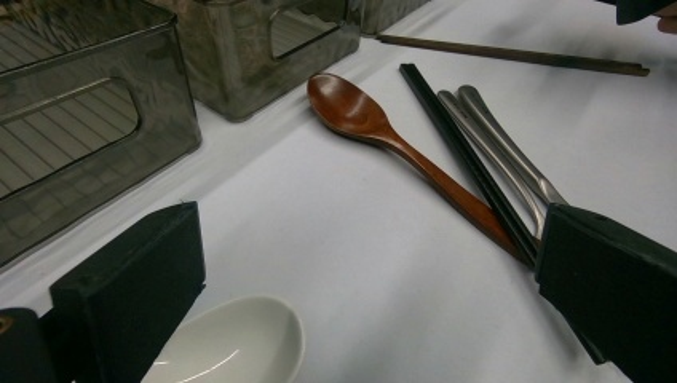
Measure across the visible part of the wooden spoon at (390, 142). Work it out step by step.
Real size ~ 15.2 cm
Edge pixels: (308, 81), (502, 226)
Size in pixels = sqrt((502 - 308)**2 + (226 - 81)**2) = 242 px
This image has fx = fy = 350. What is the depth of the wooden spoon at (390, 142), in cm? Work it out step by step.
Distance from the camera = focal length * real size / size in pixels = 350 * 15.2 / 242 = 22.0 cm
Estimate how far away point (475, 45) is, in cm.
32.6
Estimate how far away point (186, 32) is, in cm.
19.9
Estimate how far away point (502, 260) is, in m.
0.18
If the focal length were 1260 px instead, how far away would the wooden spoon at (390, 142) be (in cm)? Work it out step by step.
Distance from the camera = focal length * real size / size in pixels = 1260 * 15.2 / 242 = 79.1 cm
